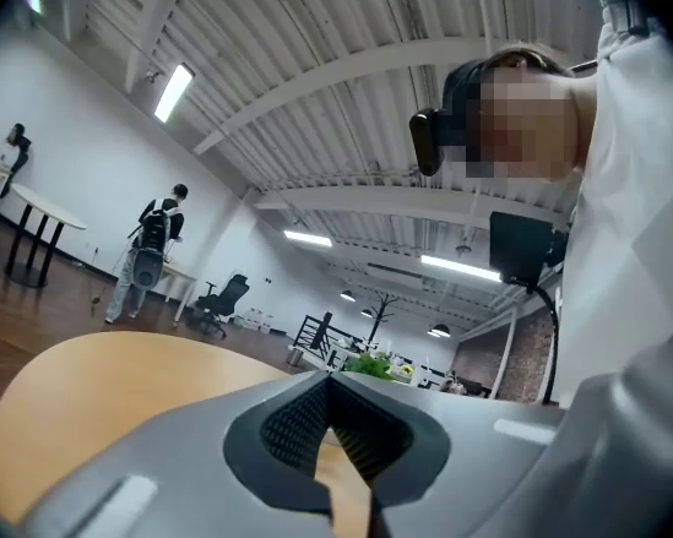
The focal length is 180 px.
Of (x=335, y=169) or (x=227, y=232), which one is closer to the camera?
(x=335, y=169)

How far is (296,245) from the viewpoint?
5.821 meters

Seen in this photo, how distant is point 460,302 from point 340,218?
13.328 feet

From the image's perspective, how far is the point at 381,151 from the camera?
6.836 feet

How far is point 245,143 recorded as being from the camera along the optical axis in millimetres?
2696

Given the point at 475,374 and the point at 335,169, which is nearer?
the point at 335,169

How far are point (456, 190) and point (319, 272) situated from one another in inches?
189.52

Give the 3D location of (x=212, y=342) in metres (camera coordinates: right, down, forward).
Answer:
(-1.961, 1.158, 2.446)

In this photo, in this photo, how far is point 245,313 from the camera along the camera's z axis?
183.59 inches

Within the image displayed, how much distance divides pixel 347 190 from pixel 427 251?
2.102m

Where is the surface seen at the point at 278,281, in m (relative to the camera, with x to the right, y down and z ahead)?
(-1.767, 0.370, 5.495)

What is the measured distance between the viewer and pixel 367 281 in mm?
5267

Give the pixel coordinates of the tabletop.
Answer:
(91, 386)

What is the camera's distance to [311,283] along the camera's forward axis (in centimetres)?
616.8

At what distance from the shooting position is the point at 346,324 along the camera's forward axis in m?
5.129

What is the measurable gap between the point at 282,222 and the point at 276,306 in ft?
8.579

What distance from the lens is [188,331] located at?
2265 mm

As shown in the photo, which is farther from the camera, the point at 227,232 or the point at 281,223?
the point at 281,223
